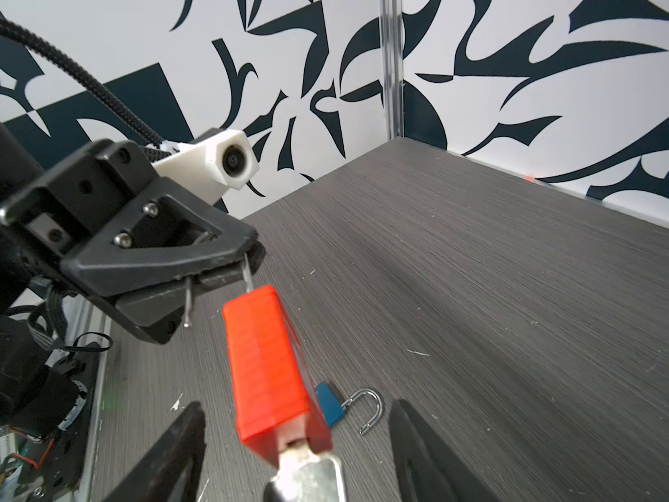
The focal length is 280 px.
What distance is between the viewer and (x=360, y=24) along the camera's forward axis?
0.62 meters

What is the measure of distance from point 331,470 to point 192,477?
4.1 cm

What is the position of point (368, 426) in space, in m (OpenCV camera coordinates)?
(0.031, 0.159, 0.275)

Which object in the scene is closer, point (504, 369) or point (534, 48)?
point (504, 369)

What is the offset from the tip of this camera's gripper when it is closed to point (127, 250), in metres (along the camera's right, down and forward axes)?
(-0.082, -0.052, 0.025)

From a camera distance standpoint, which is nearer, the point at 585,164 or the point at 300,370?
the point at 300,370

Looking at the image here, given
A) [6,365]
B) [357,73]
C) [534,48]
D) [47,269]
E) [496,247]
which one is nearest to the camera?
[47,269]

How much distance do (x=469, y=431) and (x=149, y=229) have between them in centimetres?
29.8

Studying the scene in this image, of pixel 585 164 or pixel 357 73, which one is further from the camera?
pixel 357 73

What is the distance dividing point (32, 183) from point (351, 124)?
0.68 metres

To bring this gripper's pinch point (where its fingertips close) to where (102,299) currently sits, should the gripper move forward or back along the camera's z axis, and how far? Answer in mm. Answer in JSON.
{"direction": "forward", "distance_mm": 32}

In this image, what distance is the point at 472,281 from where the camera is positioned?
1.247 feet

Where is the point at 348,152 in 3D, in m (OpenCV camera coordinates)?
(0.029, -0.241, 0.749)

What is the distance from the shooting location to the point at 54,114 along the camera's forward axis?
1.348 feet

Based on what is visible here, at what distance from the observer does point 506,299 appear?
354 mm

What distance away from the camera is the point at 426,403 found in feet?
0.94

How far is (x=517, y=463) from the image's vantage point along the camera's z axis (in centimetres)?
24.6

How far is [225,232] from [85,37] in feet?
1.73

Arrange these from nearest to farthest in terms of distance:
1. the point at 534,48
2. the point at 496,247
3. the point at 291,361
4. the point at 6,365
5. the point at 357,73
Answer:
the point at 291,361
the point at 6,365
the point at 496,247
the point at 534,48
the point at 357,73

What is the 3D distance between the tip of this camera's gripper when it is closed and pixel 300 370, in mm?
25

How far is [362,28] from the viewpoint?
2.055 ft

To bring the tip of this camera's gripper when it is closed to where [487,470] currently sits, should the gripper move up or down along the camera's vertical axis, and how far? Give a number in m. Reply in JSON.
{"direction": "down", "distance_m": 0.116}

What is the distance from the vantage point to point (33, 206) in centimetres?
11.0

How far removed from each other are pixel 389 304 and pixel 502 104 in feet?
1.35

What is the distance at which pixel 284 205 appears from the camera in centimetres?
60.3

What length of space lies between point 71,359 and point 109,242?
1.344 ft

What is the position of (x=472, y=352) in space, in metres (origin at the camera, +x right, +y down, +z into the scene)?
(0.142, 0.100, 0.316)
